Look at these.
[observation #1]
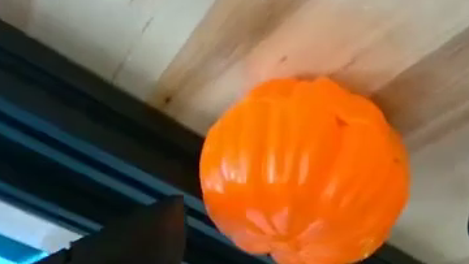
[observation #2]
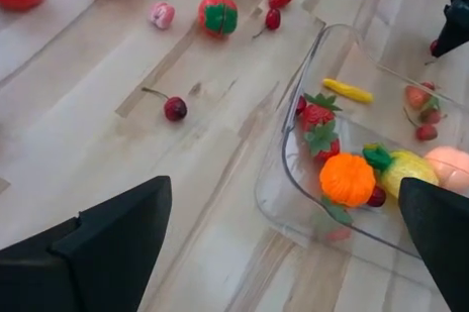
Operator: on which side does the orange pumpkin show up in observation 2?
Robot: right
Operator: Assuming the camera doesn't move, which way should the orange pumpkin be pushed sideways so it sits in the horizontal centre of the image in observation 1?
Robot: left
